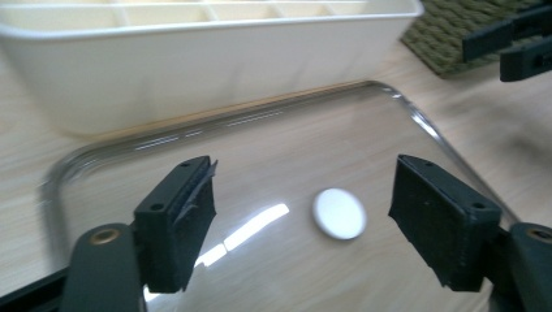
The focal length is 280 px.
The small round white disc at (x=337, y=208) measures 3.6 cm across.
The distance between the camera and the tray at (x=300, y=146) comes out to 21.6 cm.
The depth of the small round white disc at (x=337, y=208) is 18.5 cm.
